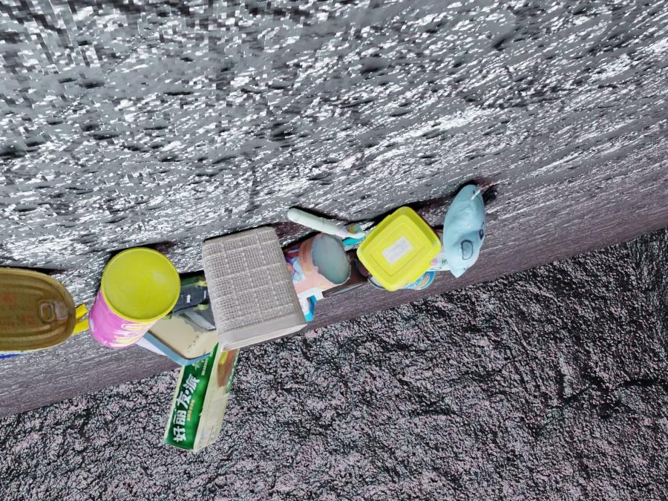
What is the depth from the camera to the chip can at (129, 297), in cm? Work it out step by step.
Edges: (133, 247), (133, 344)
Physical size across the view ≈ 10.3 cm
Size in the image = 344 − 247 = 97 px
Focal length ≈ 680 px
Depth = focal length × physical size ÷ size in the image = 680 × 10.3 ÷ 97 = 72.2 cm
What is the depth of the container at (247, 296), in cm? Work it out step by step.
Edges: (235, 233), (262, 342)
Physical size across the view ≈ 11.9 cm
Size in the image = √((262 − 235)² + (342 − 233)²) = 112 px
Depth = focal length × physical size ÷ size in the image = 680 × 11.9 ÷ 112 = 72.2 cm
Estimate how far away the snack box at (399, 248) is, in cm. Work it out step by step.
Edges: (370, 273), (429, 225)
Physical size across the view ≈ 9.5 cm
Size in the image = √((429 − 370)² + (273 − 225)²) = 76 px
Depth = focal length × physical size ÷ size in the image = 680 × 9.5 ÷ 76 = 85.0 cm
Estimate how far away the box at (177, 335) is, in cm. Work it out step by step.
Edges: (138, 345), (214, 324)
Physical size across the view ≈ 10.8 cm
Size in the image = √((214 − 138)² + (345 − 324)²) = 79 px
Depth = focal length × physical size ÷ size in the image = 680 × 10.8 ÷ 79 = 93.0 cm
